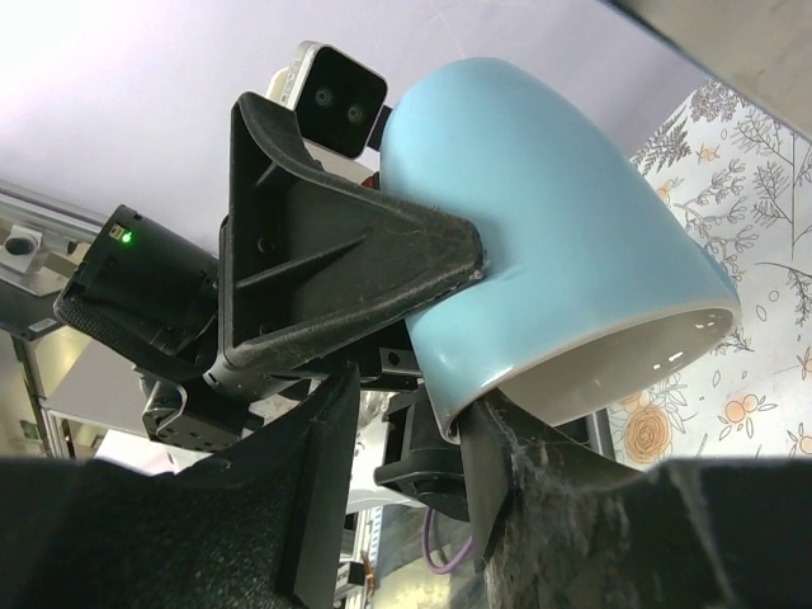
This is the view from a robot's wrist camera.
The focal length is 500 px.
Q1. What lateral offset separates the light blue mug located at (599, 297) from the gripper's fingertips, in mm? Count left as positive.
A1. -39

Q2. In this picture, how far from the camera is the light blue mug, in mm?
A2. 102

